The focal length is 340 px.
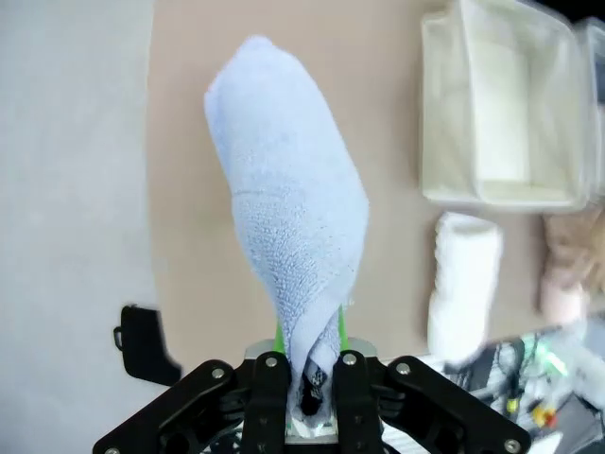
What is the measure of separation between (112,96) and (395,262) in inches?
50.11

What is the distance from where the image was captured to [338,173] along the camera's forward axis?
0.150 meters

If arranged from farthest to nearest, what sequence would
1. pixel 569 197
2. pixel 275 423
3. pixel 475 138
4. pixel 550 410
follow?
pixel 550 410 > pixel 569 197 > pixel 475 138 > pixel 275 423

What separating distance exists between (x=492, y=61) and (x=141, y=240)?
1.314 m

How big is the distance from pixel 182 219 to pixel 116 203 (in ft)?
3.272

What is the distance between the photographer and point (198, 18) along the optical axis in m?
0.391

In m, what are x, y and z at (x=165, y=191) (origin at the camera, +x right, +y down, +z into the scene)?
(-0.184, -0.054, 0.441)

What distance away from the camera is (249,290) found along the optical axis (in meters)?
0.482

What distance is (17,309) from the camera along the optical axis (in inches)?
50.90

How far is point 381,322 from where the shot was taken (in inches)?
20.23

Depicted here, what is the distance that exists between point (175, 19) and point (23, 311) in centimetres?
169.2

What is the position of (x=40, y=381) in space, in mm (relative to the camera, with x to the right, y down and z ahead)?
(-1464, 846, 1384)

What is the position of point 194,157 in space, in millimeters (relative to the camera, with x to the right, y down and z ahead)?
(-142, -98, 434)

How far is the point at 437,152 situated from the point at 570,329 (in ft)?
2.624

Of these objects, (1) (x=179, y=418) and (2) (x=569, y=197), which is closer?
(1) (x=179, y=418)

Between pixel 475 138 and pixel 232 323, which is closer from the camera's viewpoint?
pixel 475 138

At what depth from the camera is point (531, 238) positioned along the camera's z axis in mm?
512

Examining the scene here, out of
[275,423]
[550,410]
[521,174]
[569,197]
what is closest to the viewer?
[275,423]

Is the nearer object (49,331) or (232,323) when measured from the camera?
(232,323)

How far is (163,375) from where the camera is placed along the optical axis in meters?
1.382

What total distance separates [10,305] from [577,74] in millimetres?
2213

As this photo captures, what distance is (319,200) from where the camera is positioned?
0.139 meters

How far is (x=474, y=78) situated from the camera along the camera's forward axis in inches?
12.45
